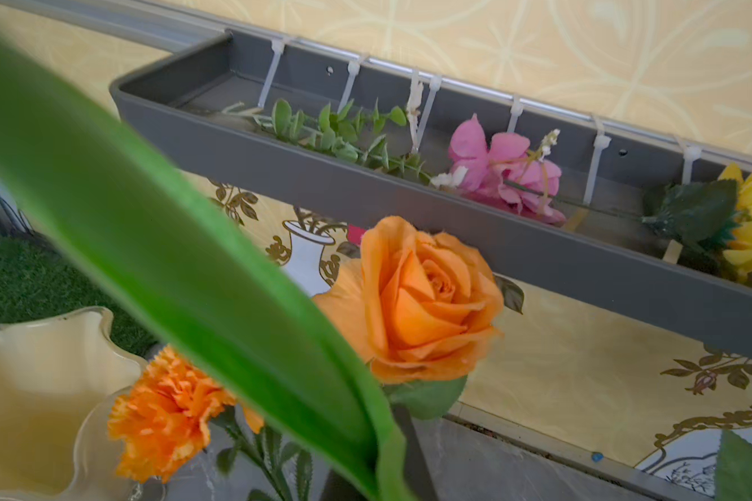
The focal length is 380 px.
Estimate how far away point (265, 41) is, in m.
0.30
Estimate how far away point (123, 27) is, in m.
0.35
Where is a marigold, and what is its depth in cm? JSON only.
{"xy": [162, 414], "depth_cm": 15.2}
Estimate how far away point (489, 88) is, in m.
0.30
